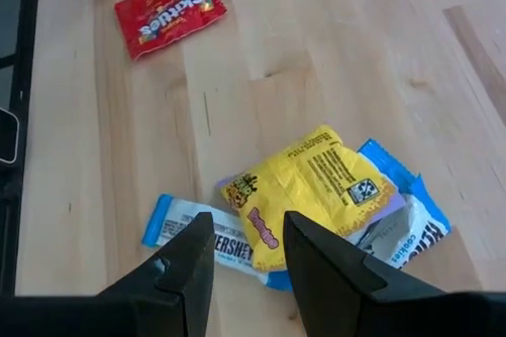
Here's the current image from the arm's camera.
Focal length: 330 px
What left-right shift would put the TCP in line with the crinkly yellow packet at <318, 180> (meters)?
My estimate is 0.035 m right.
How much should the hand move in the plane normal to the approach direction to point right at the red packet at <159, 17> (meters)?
Move 0.065 m left and 0.081 m up.
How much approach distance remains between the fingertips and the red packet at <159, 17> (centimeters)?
19.6 cm ahead.
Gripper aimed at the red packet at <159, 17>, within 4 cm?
No
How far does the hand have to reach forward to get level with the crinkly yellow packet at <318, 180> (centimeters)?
Estimated 5.7 cm.
